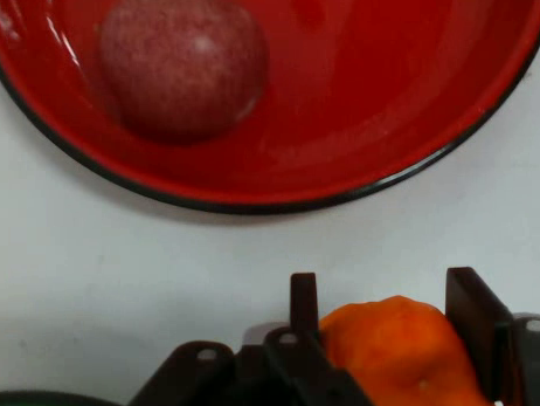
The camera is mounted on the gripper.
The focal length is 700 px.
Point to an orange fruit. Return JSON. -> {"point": [405, 356]}
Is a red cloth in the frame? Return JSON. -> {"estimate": false}
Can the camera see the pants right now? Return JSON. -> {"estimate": false}
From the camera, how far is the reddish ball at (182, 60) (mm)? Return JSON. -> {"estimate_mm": 250}
